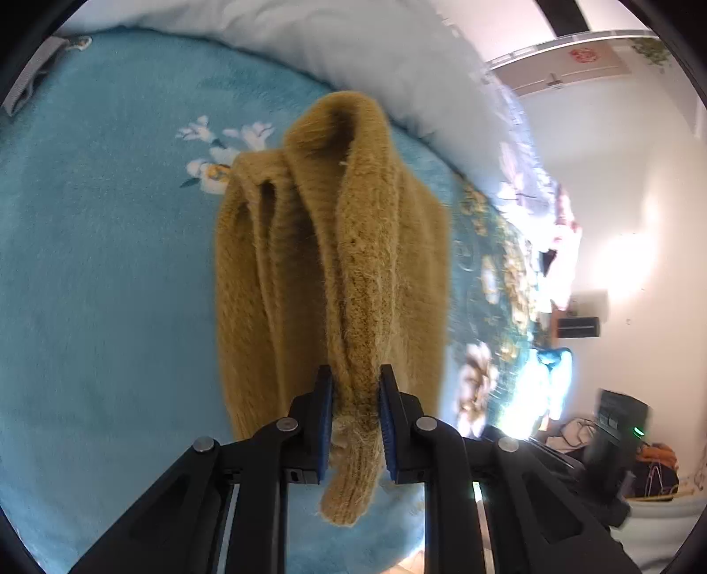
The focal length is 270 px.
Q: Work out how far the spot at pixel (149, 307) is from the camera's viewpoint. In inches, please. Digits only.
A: 5.4
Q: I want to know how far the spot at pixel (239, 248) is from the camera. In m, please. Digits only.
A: 0.159
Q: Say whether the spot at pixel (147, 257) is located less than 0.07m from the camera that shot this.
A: no
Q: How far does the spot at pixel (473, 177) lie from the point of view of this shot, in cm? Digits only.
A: 41.4
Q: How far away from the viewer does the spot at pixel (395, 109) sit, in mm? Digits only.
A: 279
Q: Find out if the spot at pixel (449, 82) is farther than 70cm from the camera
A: no
